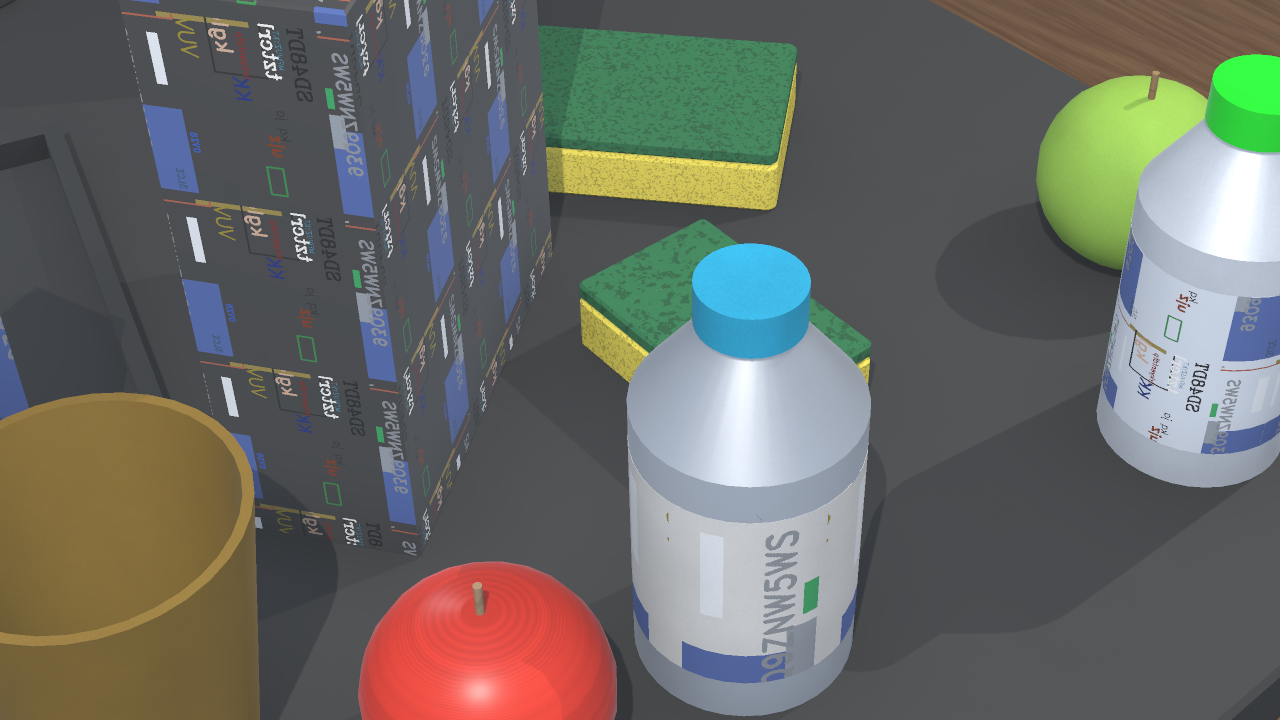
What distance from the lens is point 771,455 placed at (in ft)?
1.669

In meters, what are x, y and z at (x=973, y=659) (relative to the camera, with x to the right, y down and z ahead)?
(0.098, 0.088, 0.586)

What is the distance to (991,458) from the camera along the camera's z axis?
25.48 inches

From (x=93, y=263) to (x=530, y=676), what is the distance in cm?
28.1

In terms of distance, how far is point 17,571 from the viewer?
1.776 ft

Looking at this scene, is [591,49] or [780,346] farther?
[591,49]

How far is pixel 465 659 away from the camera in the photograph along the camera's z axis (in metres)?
0.510

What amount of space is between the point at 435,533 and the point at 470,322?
6.7 cm

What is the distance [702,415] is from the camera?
1.675ft

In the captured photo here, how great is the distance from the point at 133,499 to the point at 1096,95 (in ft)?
1.161

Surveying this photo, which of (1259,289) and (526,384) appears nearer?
(1259,289)

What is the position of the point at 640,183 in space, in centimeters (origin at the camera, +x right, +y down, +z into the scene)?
(0.0, -6.6, 74.4)

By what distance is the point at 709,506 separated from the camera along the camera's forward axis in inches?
20.35

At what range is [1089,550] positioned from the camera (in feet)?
2.024

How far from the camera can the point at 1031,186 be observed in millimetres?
753

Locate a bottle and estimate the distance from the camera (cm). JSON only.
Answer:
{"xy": [746, 492], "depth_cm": 51.1}

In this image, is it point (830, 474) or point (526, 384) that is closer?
point (830, 474)

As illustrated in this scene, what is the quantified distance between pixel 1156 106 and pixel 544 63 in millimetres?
232
